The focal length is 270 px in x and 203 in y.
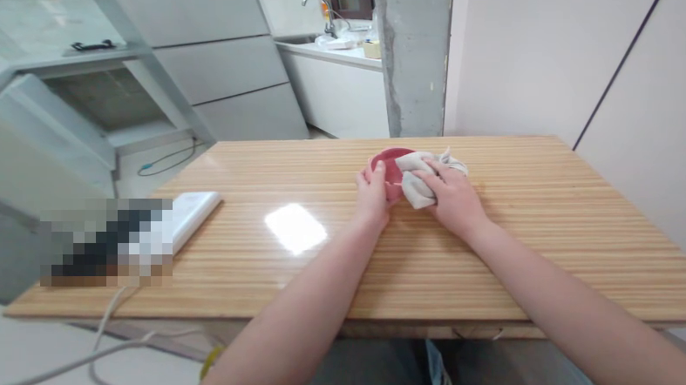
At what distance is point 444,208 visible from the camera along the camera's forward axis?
1.230 ft

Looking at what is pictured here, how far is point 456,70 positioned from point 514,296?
68.5 cm

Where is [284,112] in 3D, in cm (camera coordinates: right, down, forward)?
(-36.1, -65.3, 166.9)

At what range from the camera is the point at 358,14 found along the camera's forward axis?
164.4 cm

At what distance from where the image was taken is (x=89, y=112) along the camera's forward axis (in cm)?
206.6

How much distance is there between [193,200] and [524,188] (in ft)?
1.931

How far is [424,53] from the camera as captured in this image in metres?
0.621

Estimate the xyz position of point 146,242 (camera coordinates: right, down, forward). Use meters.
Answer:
(-0.330, 0.101, 0.589)

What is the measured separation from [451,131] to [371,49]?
0.553 meters

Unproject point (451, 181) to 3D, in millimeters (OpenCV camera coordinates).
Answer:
(154, -19, 367)

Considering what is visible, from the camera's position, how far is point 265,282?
0.433 meters

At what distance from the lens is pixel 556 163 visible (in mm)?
476

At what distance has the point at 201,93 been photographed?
55.77 inches

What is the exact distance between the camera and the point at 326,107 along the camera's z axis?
1.674m

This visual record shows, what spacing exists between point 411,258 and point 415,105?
65.6cm

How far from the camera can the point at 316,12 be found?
174.0cm
